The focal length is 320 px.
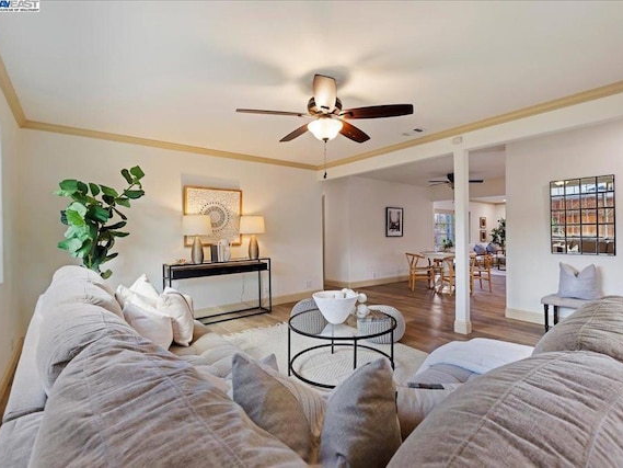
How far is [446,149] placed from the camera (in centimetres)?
393

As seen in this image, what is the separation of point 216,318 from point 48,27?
3538mm

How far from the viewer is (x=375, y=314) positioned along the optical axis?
2938 millimetres

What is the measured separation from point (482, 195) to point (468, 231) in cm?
438

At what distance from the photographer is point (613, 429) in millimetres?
524

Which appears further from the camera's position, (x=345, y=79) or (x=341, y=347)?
(x=341, y=347)

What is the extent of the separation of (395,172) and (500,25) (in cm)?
463

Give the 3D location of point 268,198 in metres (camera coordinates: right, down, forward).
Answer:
(-0.70, -0.58, 5.31)

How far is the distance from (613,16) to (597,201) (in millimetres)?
2544

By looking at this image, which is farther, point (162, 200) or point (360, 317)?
point (162, 200)

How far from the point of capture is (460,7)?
5.84 feet

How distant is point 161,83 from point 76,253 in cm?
191

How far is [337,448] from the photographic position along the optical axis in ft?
2.22

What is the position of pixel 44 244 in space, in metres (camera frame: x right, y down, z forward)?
(-3.01, 0.12, 3.67)

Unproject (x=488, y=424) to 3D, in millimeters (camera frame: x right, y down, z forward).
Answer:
(278, 298, 490)

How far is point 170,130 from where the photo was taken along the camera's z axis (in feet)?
12.7

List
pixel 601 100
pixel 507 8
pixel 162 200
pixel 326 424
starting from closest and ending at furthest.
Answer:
pixel 326 424 < pixel 507 8 < pixel 601 100 < pixel 162 200

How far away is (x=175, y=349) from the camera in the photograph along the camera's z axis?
7.05 ft

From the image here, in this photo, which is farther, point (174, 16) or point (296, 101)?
point (296, 101)

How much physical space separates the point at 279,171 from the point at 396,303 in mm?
2996

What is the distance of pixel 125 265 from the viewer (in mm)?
4092

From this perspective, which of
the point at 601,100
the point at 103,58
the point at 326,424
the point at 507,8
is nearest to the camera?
the point at 326,424

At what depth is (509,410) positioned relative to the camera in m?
0.51
